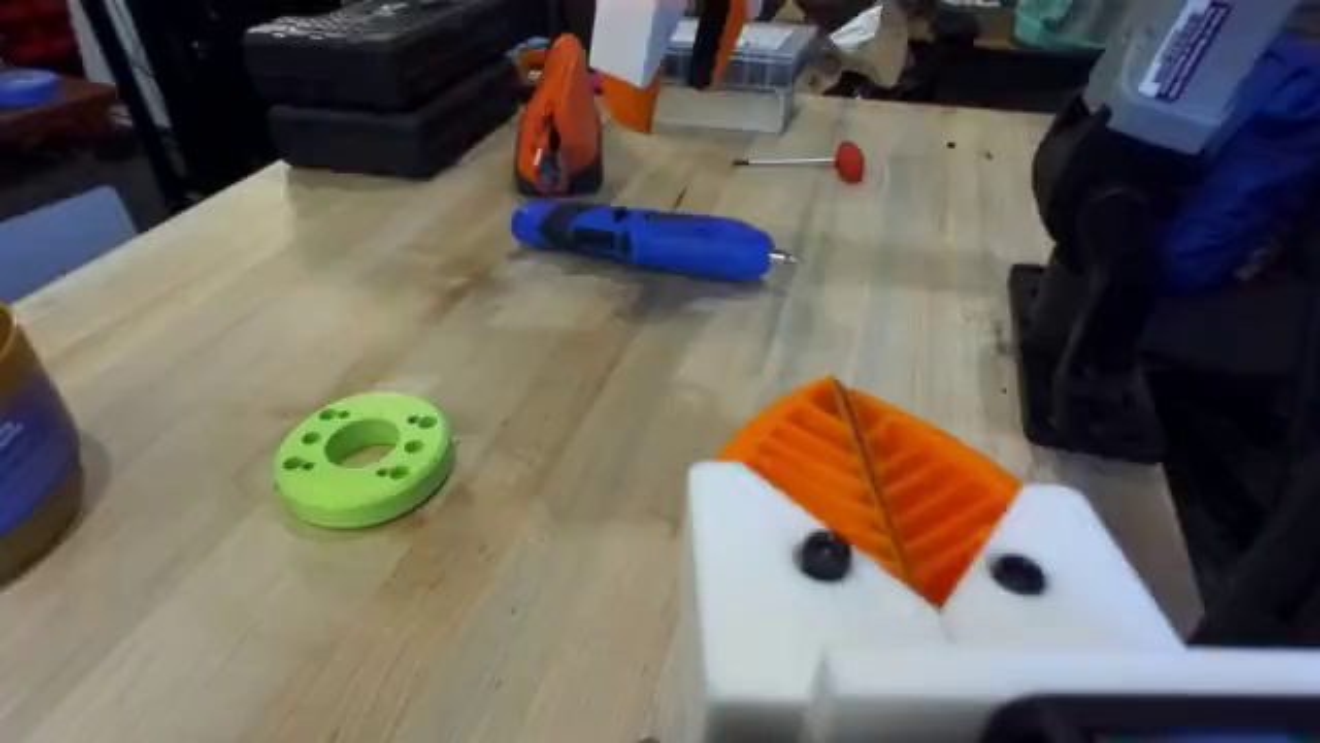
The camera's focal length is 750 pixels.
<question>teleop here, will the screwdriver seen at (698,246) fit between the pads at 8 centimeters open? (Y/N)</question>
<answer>Y</answer>
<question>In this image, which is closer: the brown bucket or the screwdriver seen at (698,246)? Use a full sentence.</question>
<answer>Between the screwdriver seen at (698,246) and the brown bucket, the nearer to the camera turns out to be the brown bucket.</answer>
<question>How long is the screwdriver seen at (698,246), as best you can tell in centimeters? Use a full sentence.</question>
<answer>At its longest, the screwdriver seen at (698,246) measures roughly 22 centimeters.</answer>
